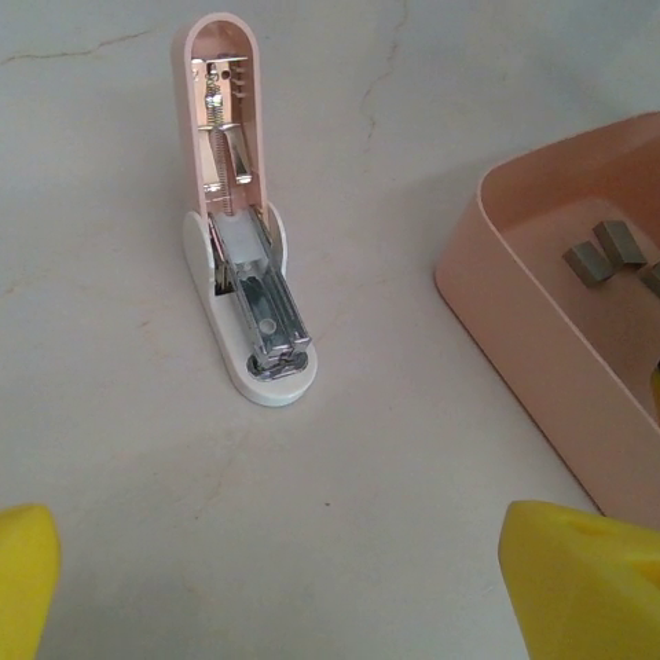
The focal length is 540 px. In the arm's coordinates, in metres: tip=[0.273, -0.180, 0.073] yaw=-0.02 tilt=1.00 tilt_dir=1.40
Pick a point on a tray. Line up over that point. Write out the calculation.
Tray: pixel (545, 358)
Going straight down, the gripper lands at: (228, 571)
Error right in the picture ≈ 0.091 m
Error up in the picture ≈ 0.060 m
Picture right, in the arm's axes = (cos(yaw), sin(yaw)) = (cos(-0.02), sin(-0.02)) = (1.000, -0.020)
Picture up, in the arm's axes = (-sin(yaw), cos(yaw)) = (0.020, 1.000)
Move = error right × picture right + error up × picture up = 0.091 × (1.000, -0.020) + 0.060 × (0.020, 1.000) = (0.092, 0.058) m
New position = tip + move = (0.273, -0.180) + (0.092, 0.058) = (0.365, -0.122) m
Length of the move = √(0.092² + 0.058²) = 0.109 m
Lined up to begin with (within 0.02 m)? 0.109 ≥ 0.02, so no
